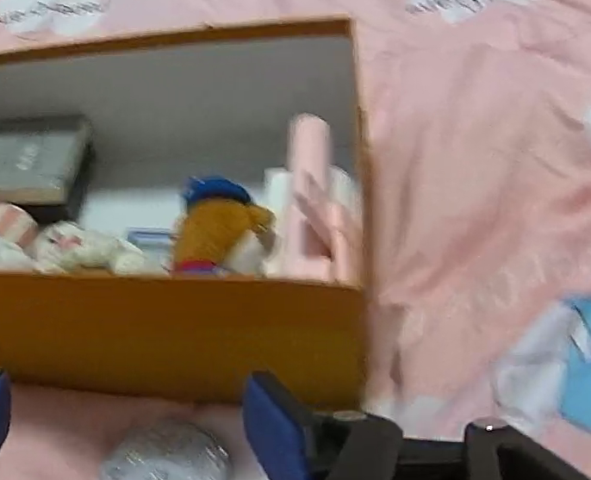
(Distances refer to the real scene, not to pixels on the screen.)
Question: Report the point-to-point distance between the spot at pixel (520, 321) and the spot at pixel (569, 248). A rough figure will do.
Answer: about 2 inches

Question: Report the point-to-point distance between the spot at pixel (291, 253) and the spot at pixel (586, 366). A rough figure will do.
Answer: about 7 inches

Question: Report the point-to-point distance between the spot at pixel (445, 430) and the spot at pixel (487, 180). A rough figure will do.
Answer: about 7 inches

Question: Estimate depth: the spot at pixel (569, 248). A rough figure will do.
Answer: about 13 inches

